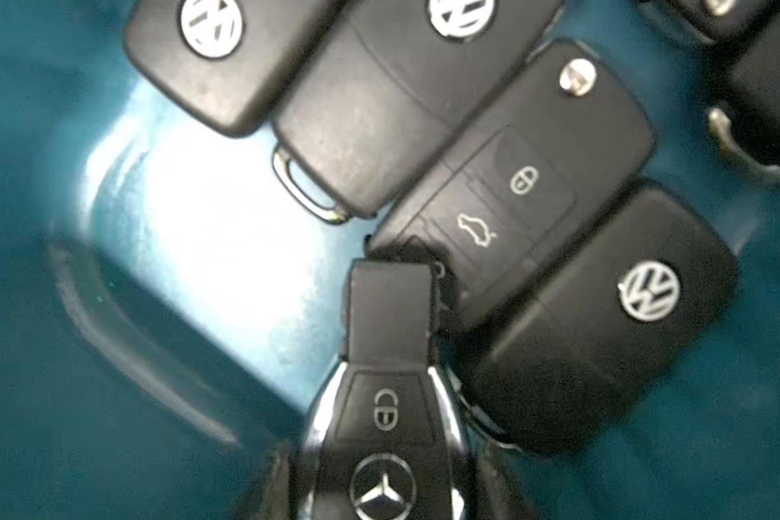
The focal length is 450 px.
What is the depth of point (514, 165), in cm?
9.0
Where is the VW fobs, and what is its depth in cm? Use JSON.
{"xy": [417, 50], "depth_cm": 8.7}
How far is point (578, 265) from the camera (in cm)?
9.4
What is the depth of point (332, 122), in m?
0.091
